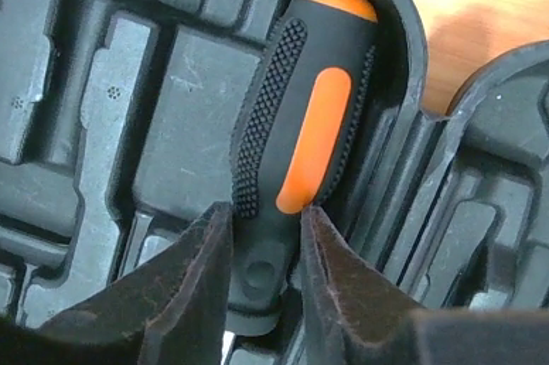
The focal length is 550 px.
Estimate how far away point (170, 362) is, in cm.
7.5
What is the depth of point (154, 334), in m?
0.067
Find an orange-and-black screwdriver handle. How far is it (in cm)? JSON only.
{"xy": [299, 118], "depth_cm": 13.4}
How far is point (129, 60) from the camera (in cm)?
14.8
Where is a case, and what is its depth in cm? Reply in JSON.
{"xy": [62, 14], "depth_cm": 14.9}
